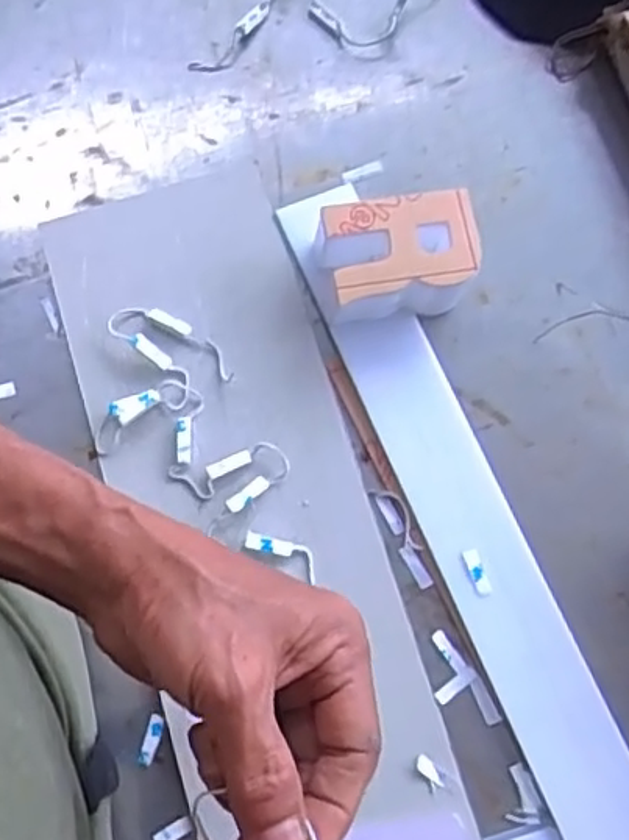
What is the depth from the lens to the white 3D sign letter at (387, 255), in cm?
49.7
